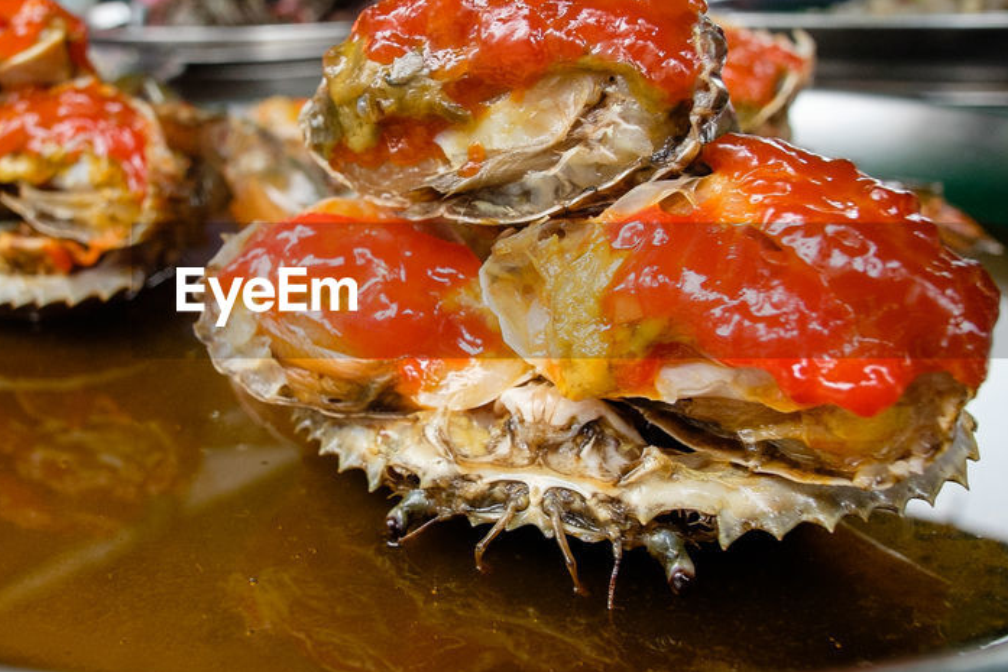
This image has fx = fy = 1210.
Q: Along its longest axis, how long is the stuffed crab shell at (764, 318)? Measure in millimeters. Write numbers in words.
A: ninety millimetres
